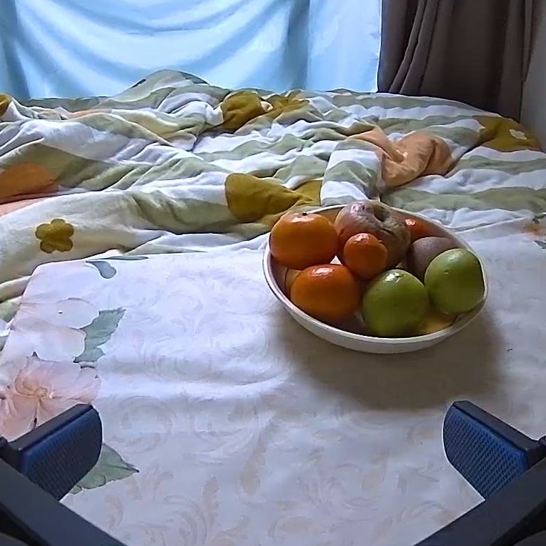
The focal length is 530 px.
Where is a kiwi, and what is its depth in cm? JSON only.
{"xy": [421, 260], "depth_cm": 44.0}
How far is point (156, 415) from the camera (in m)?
0.362
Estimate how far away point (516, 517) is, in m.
0.069
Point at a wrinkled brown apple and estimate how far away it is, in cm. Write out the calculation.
Location: (373, 218)
Opposite edges: (337, 215), (408, 245)
Span in pixels = √((408 - 337)² + (245 - 215)²) = 77 px
True span ≈ 6.6 cm
Depth = focal length × true span / span in pixels = 530 × 6.6 / 77 = 45.4 cm
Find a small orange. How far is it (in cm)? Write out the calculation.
Location: (326, 292)
Opposite edges: (299, 274), (356, 308)
Span in pixels = √((356 - 299)² + (308 - 274)²) = 66 px
True span ≈ 5.0 cm
Depth = focal length × true span / span in pixels = 530 × 5.0 / 66 = 40.2 cm
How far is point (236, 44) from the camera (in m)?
1.491
